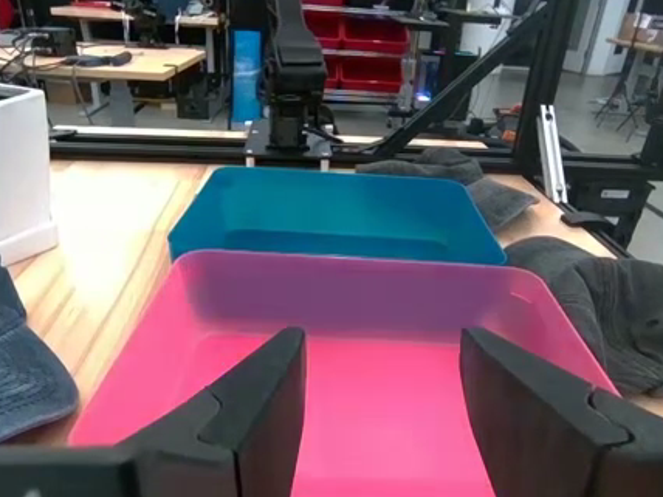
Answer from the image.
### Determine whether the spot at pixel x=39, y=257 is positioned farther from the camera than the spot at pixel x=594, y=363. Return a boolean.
true

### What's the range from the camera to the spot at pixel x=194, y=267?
approx. 35.1 cm

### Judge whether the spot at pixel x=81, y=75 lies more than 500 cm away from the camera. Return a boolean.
false

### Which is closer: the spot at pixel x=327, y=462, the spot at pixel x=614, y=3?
the spot at pixel x=327, y=462

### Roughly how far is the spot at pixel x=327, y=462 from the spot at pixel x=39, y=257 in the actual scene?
approx. 35.8 cm

